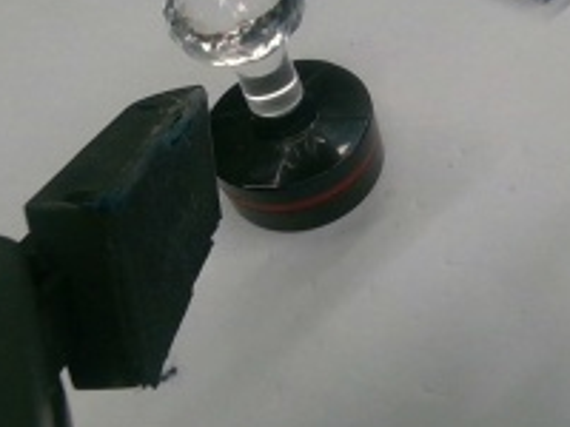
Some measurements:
**Question:** What's the camera depth reading for the stamp located at (272, 112)?
**Answer:** Approximately 6.8 inches.

**Question:** How far would I have to move to get from the surface at (232, 55) to the stamp located at (272, 112) in a straight line?
**Answer:** They're about 1.1 inches apart.

**Question:** Determine whether the surface at (565, 274) or the surface at (55, 138) is closer to the camera.
**Answer:** The surface at (565, 274), I think.

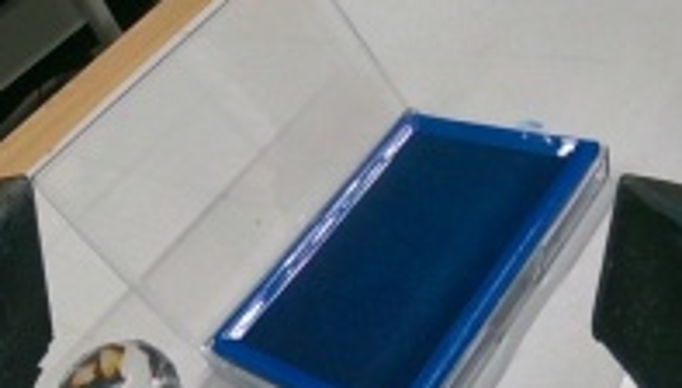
**Question:** What's the camera depth reading for the surface at (604, 126)?
**Answer:** Approximately 12.0 inches.

**Question:** How far would I have to move to get from the surface at (656, 355) to the surface at (320, 313) in a straight line?
**Answer:** They're about 6.6 inches apart.

**Question:** Determine whether the surface at (600, 164) or the surface at (1, 330) is closer to the camera.
**Answer:** The surface at (1, 330), I think.

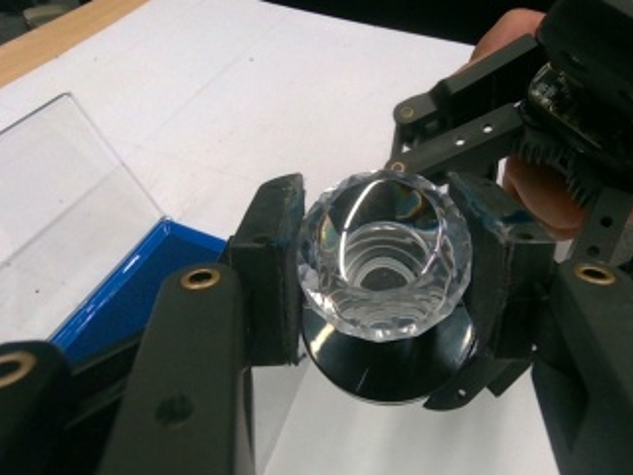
**Question:** What's the camera depth reading for the surface at (521, 46)?
**Answer:** Approximately 5.7 inches.

**Question:** How far would I have to move to get from the surface at (270, 371) to the surface at (46, 351) in a straight line?
**Answer:** They're about 6.6 inches apart.

**Question:** Determine whether the surface at (179, 163) or the black disc located at (390, 375) is closer to the camera.
**Answer:** The black disc located at (390, 375), I think.

